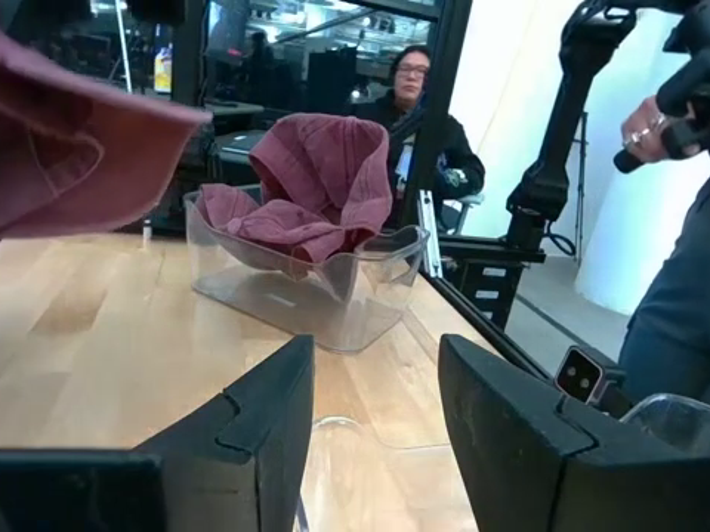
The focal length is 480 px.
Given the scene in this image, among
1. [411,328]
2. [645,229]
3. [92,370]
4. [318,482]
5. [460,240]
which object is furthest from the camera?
[645,229]

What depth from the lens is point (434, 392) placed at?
0.45 metres

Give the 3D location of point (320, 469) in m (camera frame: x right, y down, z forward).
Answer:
(-0.025, 0.143, 0.333)

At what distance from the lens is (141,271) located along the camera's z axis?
0.59 meters

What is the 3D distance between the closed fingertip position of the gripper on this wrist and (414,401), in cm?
34.2

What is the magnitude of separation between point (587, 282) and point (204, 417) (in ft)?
11.76

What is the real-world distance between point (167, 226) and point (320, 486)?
51.5cm

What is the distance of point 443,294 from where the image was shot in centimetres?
69.6

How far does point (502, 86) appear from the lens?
9.446ft

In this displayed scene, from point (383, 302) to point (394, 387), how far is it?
112mm

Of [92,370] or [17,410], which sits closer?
[17,410]

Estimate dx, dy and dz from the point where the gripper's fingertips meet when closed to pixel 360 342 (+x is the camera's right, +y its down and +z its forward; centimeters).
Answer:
(-0.1, 5.9, 39.1)

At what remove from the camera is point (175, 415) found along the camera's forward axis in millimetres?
355

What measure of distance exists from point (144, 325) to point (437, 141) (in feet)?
1.73

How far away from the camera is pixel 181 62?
2.067 feet

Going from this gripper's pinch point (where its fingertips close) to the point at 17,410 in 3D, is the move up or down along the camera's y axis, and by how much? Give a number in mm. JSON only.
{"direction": "down", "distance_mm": 83}

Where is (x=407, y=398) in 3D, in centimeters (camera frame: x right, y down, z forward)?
(4.7, 12.0, 43.3)

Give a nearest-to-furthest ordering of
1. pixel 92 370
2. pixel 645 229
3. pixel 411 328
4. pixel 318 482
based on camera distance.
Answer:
pixel 318 482 < pixel 92 370 < pixel 411 328 < pixel 645 229

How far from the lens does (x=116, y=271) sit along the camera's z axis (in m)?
0.57

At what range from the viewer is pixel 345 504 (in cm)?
30.8

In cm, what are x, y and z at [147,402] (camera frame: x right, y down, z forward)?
(-16.1, 10.6, 36.2)

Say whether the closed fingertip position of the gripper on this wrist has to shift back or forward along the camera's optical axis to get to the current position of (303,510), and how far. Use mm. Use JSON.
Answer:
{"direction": "forward", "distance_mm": 187}

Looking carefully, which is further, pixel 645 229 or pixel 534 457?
pixel 645 229

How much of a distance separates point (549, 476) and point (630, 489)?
0.01 m

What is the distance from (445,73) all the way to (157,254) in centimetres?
50.3

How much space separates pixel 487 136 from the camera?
9.725 ft

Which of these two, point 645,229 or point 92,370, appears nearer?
point 92,370
